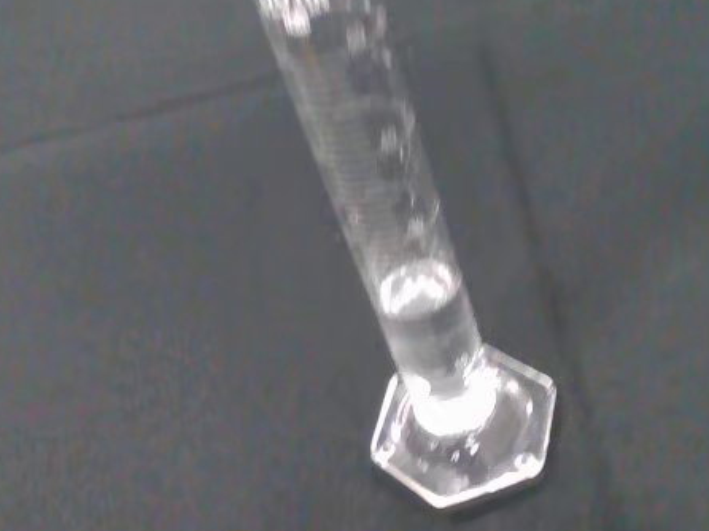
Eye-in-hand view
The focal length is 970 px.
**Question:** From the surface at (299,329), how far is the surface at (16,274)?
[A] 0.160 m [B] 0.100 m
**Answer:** A

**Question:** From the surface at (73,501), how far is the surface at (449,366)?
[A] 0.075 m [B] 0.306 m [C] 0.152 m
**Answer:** C

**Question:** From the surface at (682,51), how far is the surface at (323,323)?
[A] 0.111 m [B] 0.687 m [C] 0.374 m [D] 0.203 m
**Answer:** D

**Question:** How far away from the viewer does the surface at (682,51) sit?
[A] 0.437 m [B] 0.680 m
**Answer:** A

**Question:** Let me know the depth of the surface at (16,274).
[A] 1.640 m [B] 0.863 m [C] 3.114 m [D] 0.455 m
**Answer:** D

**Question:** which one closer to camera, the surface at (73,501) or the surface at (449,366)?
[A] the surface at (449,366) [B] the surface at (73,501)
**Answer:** A

